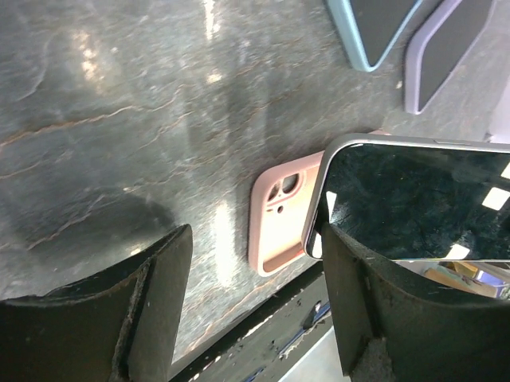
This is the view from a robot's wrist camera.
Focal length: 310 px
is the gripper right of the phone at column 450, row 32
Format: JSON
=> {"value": false}
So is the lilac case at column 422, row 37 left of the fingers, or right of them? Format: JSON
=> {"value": "right"}
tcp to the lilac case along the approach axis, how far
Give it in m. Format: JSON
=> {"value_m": 0.157}
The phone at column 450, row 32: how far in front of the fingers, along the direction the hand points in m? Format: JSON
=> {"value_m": 0.185}
